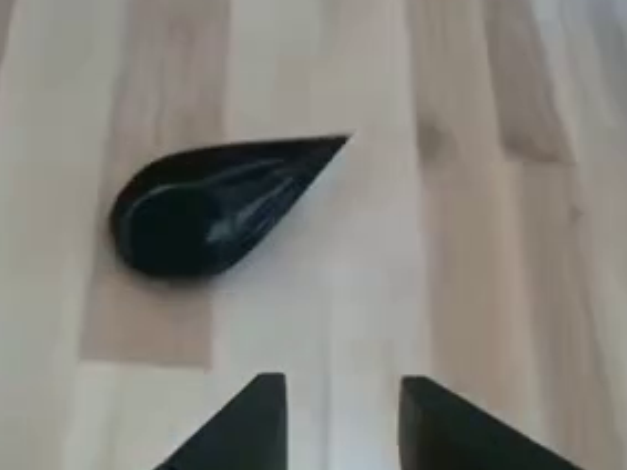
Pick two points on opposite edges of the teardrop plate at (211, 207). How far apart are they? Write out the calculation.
Actual size ≈ 4.5 cm
Opposite edges: (222, 144), (239, 261)
Size in the image = √((239 - 222)² + (261 - 144)²) = 118 px
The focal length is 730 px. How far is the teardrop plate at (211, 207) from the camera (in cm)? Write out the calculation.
Distance = focal length · actual size / size in the image = 730 · 4.5 / 118 = 27.8 cm
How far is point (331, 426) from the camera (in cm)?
26.0
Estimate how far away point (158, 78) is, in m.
0.303
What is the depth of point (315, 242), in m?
0.290
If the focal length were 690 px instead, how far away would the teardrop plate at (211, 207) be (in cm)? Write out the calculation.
Distance = focal length · actual size / size in the image = 690 · 4.5 / 118 = 26.3 cm
